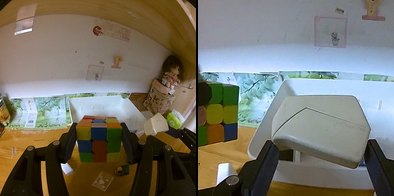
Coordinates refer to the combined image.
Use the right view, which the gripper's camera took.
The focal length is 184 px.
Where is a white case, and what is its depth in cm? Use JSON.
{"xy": [322, 128], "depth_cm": 10.9}
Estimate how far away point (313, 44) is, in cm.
41.3
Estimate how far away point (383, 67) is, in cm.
41.4
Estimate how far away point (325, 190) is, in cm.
30.3
